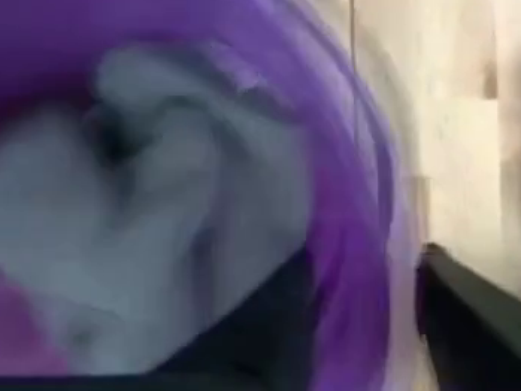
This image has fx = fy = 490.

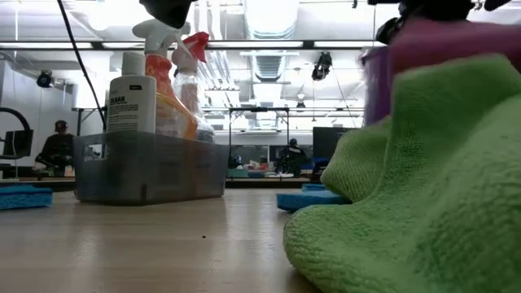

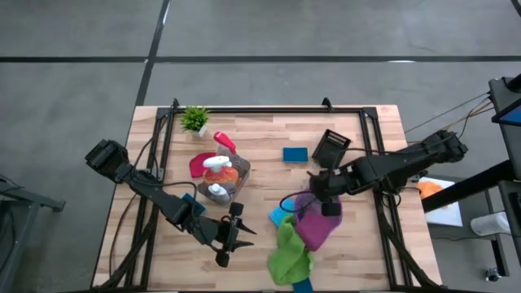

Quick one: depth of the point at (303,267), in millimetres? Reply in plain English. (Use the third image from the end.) The distance from the camera to the point at (303,267) is 95 millimeters.
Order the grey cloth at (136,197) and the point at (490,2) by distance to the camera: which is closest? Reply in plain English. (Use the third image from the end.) The grey cloth at (136,197) and the point at (490,2) differ in depth, and the closer of them is the grey cloth at (136,197).
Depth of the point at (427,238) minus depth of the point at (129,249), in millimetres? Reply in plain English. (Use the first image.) Relative to the camera, the point at (427,238) is deeper than the point at (129,249) by 96 millimeters.
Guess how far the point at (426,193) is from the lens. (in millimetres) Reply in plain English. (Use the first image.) Looking through the camera, the point at (426,193) is about 265 millimeters away.
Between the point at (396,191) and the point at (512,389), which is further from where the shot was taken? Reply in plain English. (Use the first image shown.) Of the point at (512,389) and the point at (396,191), the one sitting further away is the point at (396,191).
